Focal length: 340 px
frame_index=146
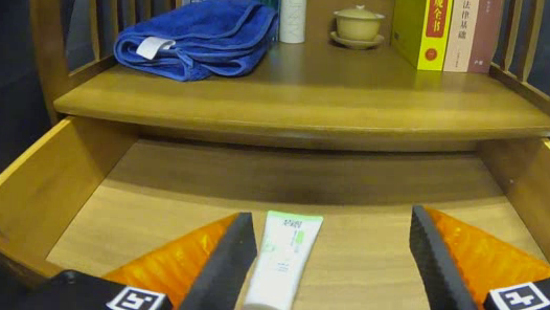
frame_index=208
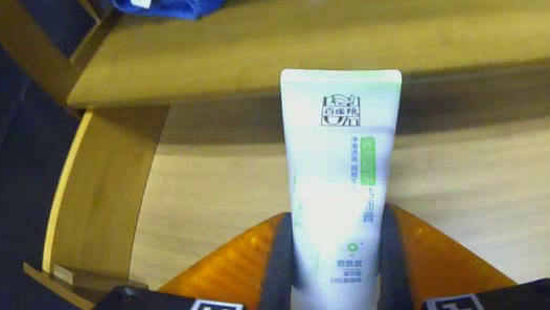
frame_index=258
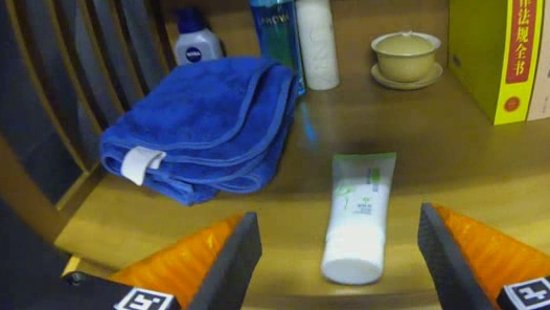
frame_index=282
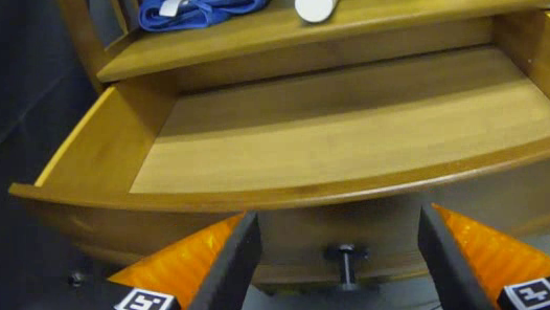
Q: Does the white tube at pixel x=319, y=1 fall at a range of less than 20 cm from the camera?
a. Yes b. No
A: b.
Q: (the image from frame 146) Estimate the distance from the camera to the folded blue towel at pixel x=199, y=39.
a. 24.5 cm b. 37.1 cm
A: b.
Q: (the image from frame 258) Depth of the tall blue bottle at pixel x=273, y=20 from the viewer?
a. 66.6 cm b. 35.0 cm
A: b.
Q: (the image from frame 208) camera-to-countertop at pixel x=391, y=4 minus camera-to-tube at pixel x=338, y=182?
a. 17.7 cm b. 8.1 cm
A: b.
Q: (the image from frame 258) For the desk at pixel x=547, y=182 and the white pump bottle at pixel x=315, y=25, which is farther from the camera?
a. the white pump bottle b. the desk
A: a.
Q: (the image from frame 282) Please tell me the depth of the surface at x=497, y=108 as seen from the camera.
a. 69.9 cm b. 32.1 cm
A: b.
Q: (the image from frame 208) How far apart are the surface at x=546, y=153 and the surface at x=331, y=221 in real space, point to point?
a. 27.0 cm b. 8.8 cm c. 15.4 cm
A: a.
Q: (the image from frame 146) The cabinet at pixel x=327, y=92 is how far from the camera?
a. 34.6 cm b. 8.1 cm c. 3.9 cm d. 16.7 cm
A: a.
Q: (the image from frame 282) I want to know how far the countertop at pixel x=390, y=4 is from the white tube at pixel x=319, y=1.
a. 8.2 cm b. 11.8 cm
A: a.
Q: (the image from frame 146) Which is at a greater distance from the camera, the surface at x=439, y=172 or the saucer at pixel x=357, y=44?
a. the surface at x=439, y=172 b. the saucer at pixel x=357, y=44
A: b.
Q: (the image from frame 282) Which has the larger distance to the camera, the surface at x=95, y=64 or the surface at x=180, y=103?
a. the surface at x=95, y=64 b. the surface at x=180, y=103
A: b.
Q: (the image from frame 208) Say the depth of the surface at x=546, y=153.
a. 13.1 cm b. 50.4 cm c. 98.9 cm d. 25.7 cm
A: d.
